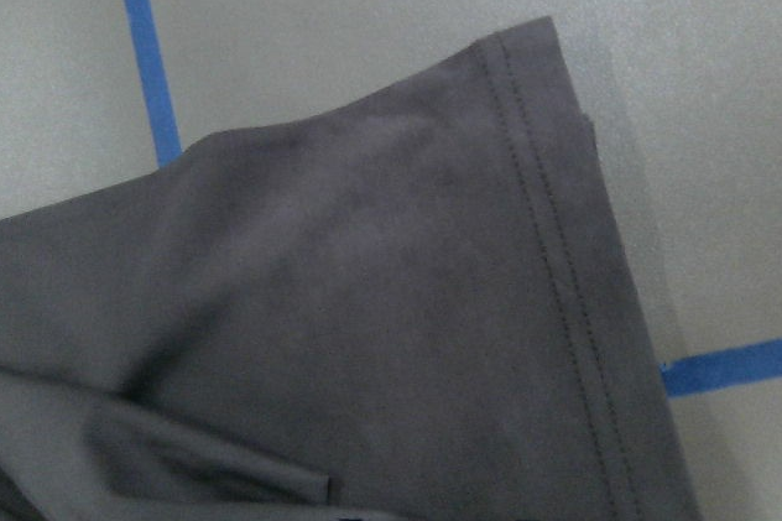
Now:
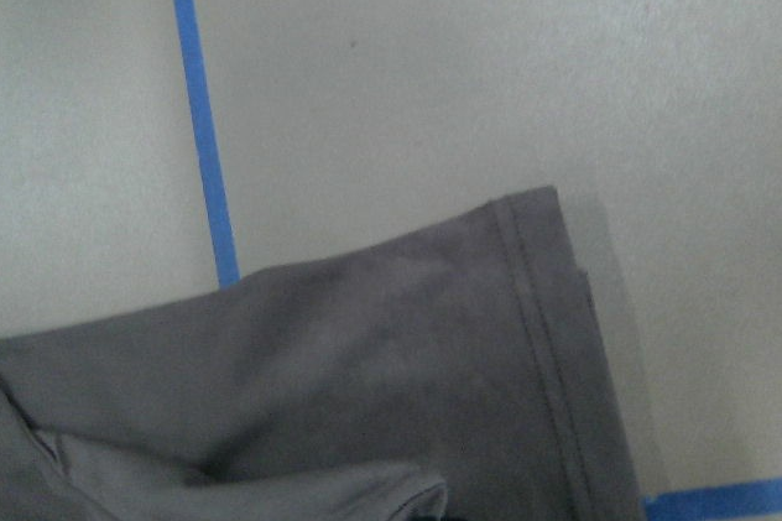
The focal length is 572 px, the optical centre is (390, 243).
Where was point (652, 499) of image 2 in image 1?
[669, 366]
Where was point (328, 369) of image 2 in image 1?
[290, 247]
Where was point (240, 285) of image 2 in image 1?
[183, 158]
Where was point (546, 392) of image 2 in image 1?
[545, 253]
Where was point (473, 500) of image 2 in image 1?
[462, 381]
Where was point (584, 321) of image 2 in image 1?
[588, 168]
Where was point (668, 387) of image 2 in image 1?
[684, 240]
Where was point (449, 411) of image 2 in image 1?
[433, 283]
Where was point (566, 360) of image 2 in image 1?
[567, 215]
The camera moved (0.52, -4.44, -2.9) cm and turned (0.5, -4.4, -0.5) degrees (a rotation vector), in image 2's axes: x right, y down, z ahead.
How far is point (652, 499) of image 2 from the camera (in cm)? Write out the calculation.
Same point in image 1: (669, 366)
Lens distortion: small
With the camera's turn undone = (669, 366) rotated by (-0.5, 4.4, 0.5) degrees = (725, 379)
Parallax in y = 379 - 499 = -120 px
Pixels from centre = 379 - 243 = 136 px
Depth = (focal length × move down - pixels from centre × move ahead) / parallax = (572 × (-4.44) - 136 × (-2.9)) / (-120) = (-2539.68 - (-394.4)) / (-120) = -2145.28 / (-120) = 17.9 cm
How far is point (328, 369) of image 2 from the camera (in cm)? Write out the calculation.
Same point in image 1: (290, 247)
Lens distortion: small
With the camera's turn undone = (290, 247) rotated by (-0.5, 4.4, 0.5) degrees = (335, 251)
Parallax in y = 251 - 369 = -118 px
Pixels from centre = 251 - 243 = 8 px
Depth = (focal length × move down - pixels from centre × move ahead) / parallax = (572 × (-4.44) - 8 × (-2.9)) / (-118) = (-2539.68 - (-23.2)) / (-118) = -2516.48 / (-118) = 21.3 cm
